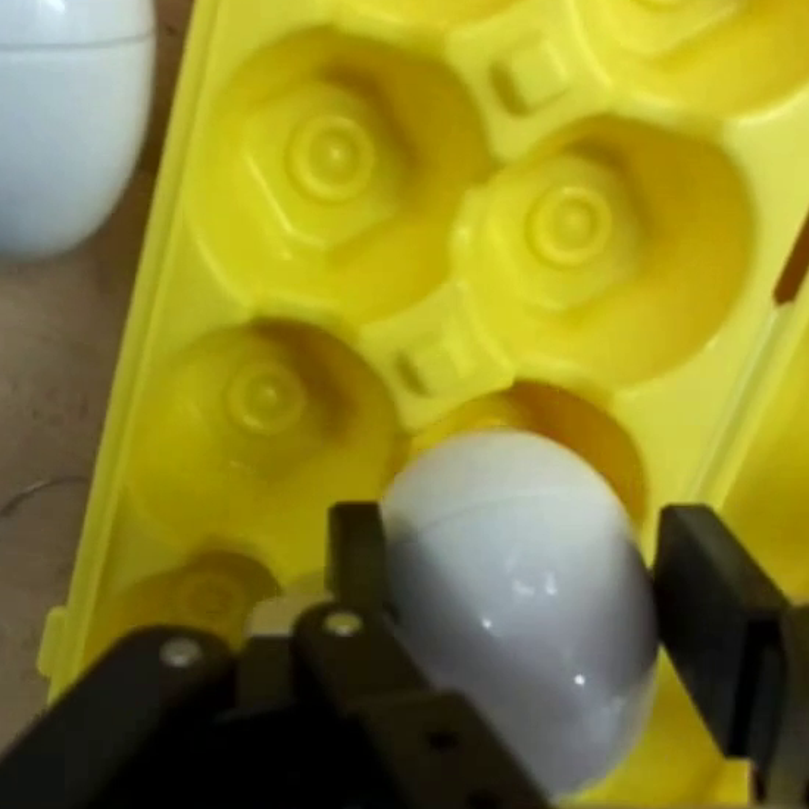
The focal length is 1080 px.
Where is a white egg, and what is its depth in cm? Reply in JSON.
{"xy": [517, 561], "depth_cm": 15.7}
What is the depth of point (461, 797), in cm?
8.9
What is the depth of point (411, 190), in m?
0.187
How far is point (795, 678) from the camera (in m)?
0.118
